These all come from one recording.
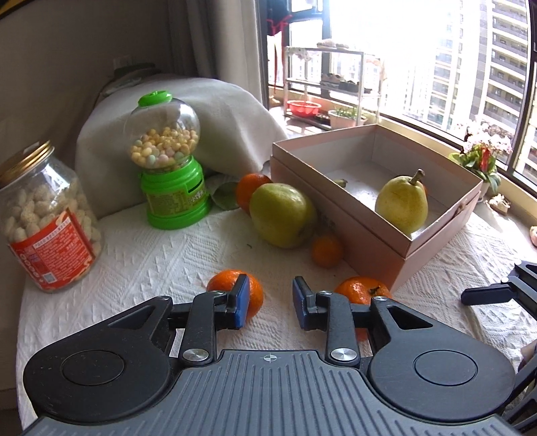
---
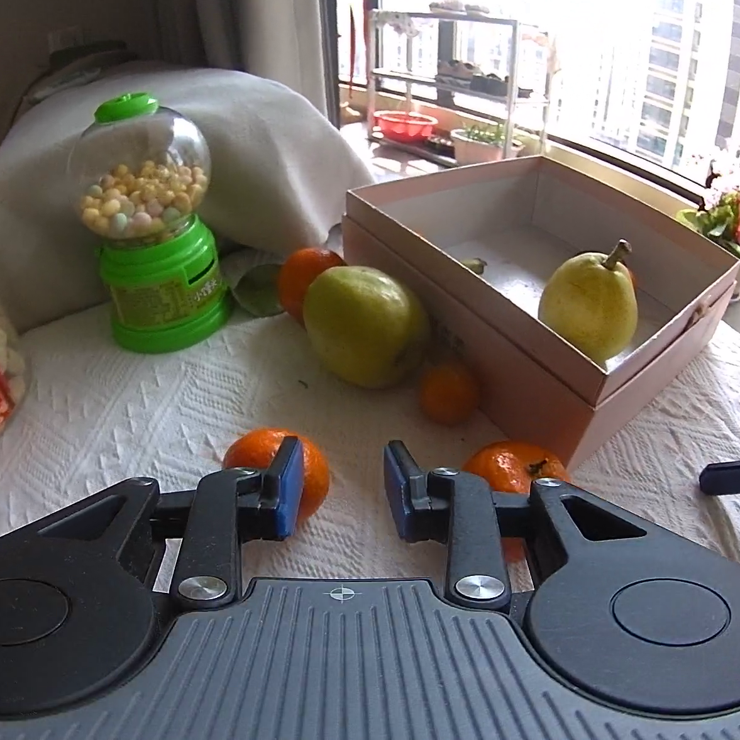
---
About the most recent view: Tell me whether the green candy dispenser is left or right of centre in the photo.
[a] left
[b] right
a
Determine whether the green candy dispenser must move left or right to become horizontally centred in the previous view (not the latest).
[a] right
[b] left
a
